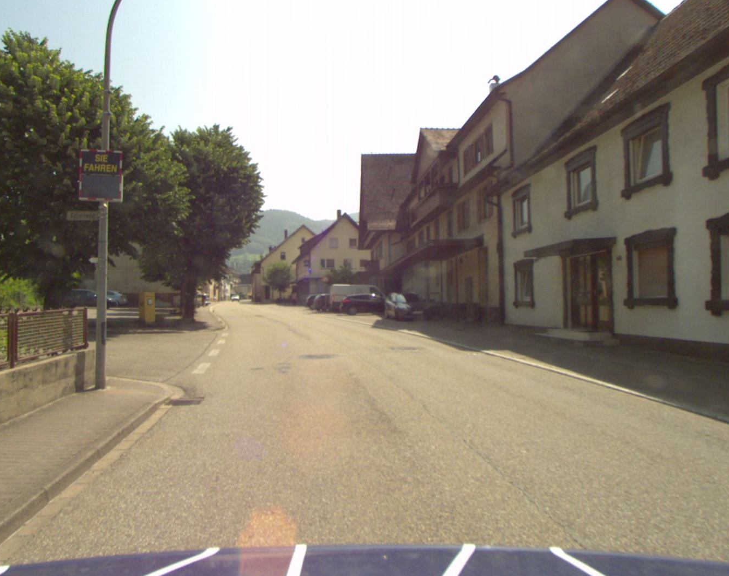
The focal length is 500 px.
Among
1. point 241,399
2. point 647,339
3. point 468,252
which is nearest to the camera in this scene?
point 241,399

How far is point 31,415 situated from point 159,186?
39.8 ft

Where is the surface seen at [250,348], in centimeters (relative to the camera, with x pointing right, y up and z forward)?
(-353, -183, 1453)

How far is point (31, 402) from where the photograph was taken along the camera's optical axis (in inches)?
224

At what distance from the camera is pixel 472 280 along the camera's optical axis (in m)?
26.2

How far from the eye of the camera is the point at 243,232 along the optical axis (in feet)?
75.6

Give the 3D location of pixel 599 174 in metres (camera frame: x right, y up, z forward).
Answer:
(6.00, 2.98, 14.05)

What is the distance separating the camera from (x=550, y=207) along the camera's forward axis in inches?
664

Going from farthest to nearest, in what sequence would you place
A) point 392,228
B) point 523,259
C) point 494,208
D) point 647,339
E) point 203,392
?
point 392,228
point 494,208
point 523,259
point 647,339
point 203,392

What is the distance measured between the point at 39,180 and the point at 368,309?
75.0 feet

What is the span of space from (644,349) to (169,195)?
15104mm

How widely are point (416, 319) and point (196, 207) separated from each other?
13.3 meters

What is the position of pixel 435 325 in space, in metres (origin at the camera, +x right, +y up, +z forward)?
(3.04, -1.72, 23.28)

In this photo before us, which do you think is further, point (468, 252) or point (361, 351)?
point (468, 252)

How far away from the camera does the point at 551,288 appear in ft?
55.4

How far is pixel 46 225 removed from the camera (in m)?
14.4

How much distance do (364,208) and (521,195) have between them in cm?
3382

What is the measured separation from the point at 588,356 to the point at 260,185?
58.4 ft

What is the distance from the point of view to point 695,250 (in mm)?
10692

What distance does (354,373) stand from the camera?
9.99 meters

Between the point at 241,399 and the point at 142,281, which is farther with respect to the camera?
the point at 142,281

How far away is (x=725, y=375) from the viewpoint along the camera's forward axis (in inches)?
378
